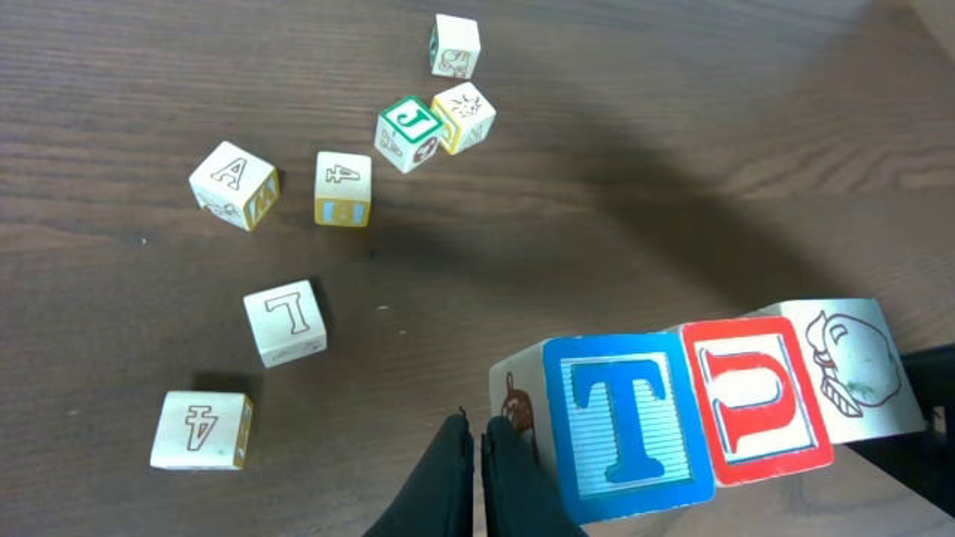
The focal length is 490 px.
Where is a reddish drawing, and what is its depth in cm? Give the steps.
Location: (851, 370)
Edge pixels: (842, 314), (868, 406)
Apparent size = √((868 - 842)² + (406 - 314)²) = 96 px
Physical size ≈ 2.0 cm
Distance from the camera = focal length × physical size / apparent size = 490 × 2.0 / 96 = 10.2 cm
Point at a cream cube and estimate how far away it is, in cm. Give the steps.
Location: (464, 115)
Edge pixels: (449, 89), (476, 144)
Apparent size = √((476 - 449)² + (144 - 89)²) = 61 px
Physical size ≈ 3.9 cm
Distance from the camera = focal length × physical size / apparent size = 490 × 3.9 / 61 = 31.3 cm
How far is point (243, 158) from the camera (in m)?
0.249
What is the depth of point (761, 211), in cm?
39.6
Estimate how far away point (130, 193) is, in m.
0.255
